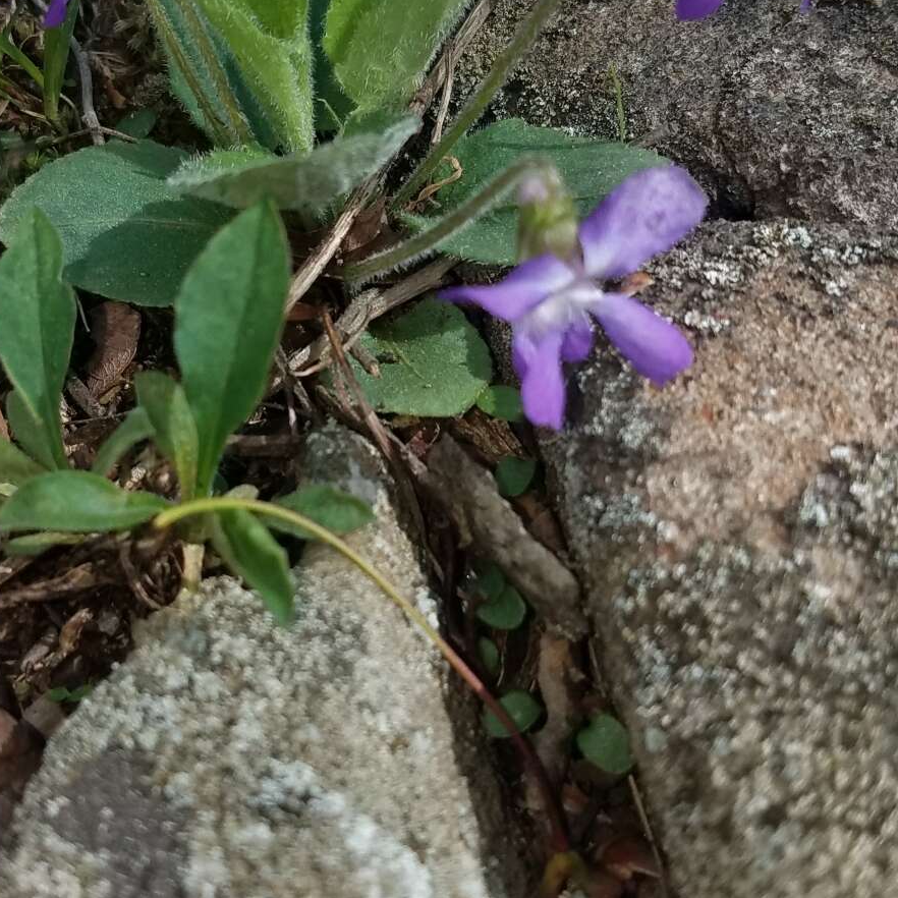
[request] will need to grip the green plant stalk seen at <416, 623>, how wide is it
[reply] 0.1 cm
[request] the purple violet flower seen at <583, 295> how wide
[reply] 1.8 cm
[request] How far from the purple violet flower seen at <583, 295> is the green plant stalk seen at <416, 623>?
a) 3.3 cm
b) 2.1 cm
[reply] a
